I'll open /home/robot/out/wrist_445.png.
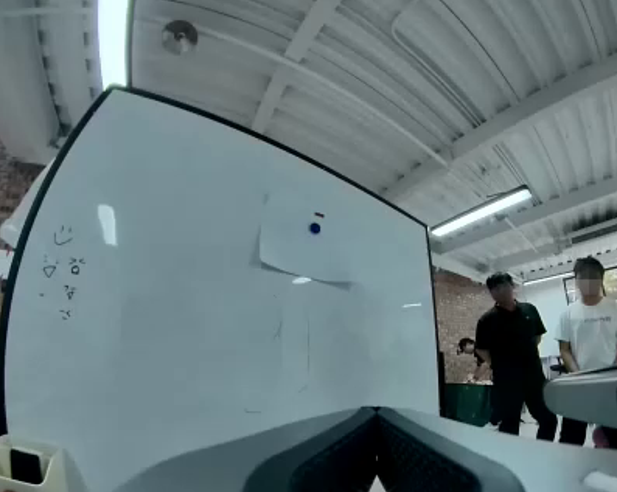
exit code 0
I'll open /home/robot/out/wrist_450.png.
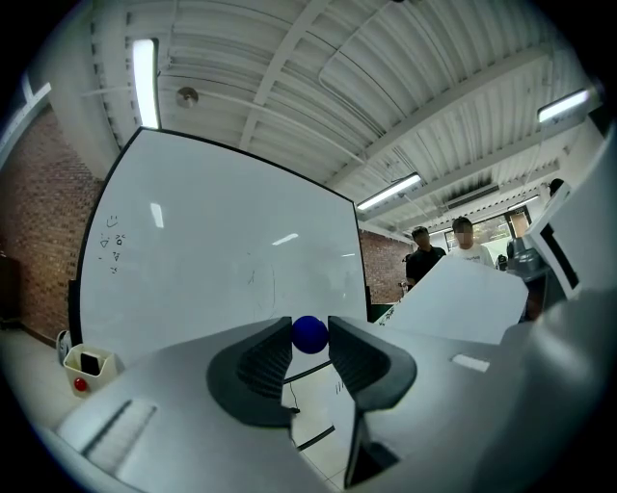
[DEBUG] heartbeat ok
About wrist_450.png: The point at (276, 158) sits 6.2 ft from the camera.
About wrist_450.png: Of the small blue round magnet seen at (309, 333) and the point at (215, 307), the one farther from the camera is the point at (215, 307).
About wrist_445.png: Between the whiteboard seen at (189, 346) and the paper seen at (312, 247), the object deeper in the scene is the paper.
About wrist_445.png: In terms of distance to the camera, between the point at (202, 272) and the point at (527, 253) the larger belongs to the point at (527, 253).
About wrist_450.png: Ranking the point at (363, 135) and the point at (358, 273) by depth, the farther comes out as the point at (363, 135).
